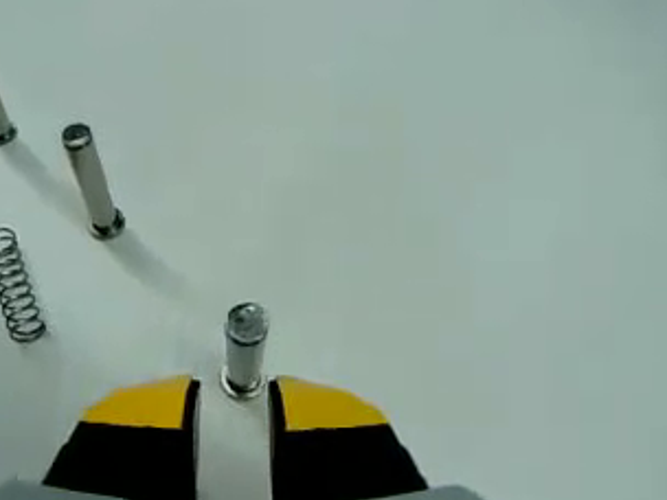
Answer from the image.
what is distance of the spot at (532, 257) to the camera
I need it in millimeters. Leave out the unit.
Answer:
223
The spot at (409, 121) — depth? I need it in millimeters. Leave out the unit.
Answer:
262
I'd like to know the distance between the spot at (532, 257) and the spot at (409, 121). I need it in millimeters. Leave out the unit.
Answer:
106
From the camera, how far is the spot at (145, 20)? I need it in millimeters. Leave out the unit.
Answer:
283
